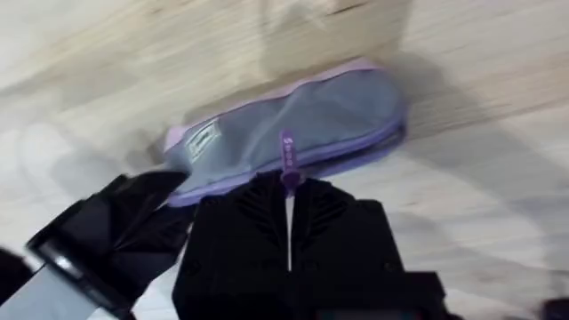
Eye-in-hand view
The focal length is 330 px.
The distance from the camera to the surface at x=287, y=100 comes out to 25.6 cm.
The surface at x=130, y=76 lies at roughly 34.1 cm from the camera.
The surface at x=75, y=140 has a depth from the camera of 39.2 cm.
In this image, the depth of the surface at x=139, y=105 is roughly 35.5 cm.
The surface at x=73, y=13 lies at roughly 32.2 cm from the camera.
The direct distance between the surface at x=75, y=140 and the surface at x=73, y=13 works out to 14.8 cm.
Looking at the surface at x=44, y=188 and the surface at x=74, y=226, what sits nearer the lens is the surface at x=74, y=226.
